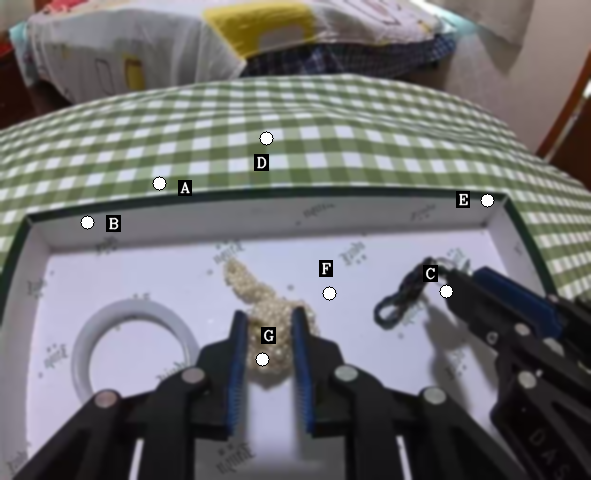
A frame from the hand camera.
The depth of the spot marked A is 185 millimetres.
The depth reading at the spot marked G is 119 millimetres.
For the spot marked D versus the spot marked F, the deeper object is the spot marked D.
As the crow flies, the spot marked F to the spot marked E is 136 millimetres.
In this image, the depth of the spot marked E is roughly 176 millimetres.
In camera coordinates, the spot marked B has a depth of 132 millimetres.
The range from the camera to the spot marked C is 125 millimetres.
